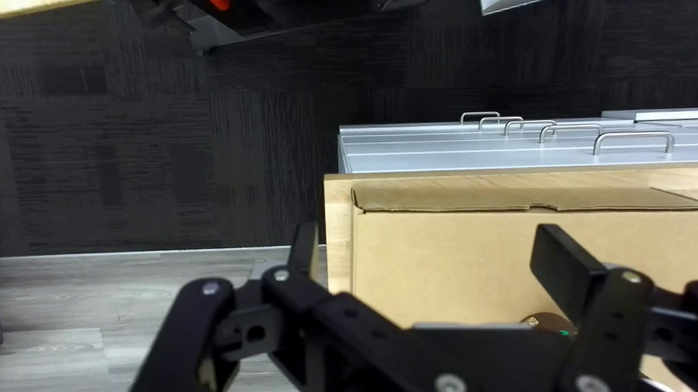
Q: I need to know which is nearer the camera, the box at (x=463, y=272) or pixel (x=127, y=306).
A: box at (x=463, y=272)
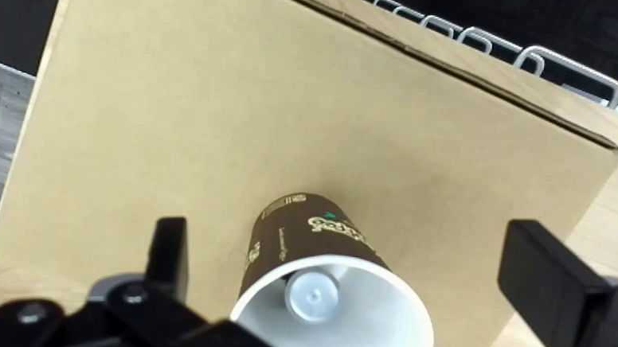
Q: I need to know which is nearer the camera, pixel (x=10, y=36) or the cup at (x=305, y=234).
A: cup at (x=305, y=234)
